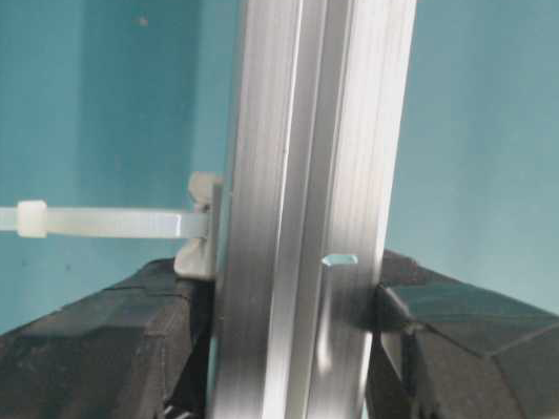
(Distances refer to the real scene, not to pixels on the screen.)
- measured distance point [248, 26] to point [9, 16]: 9.1 inches
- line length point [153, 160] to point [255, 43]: 8.4 inches
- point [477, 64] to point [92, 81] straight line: 7.1 inches
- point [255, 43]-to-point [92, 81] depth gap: 7.8 inches
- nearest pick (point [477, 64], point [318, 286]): point [318, 286]
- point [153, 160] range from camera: 12.5 inches
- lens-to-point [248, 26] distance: 4.4 inches
